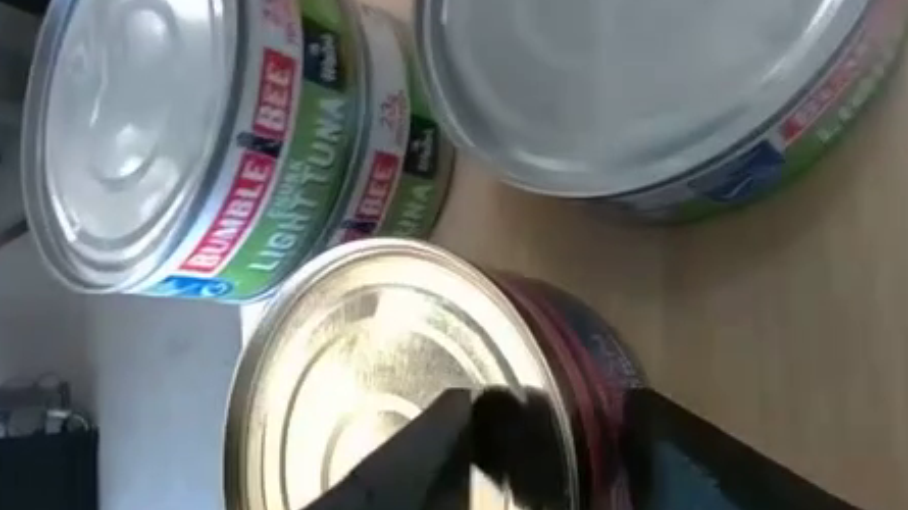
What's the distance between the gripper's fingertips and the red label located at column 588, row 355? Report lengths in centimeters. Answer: 1.2
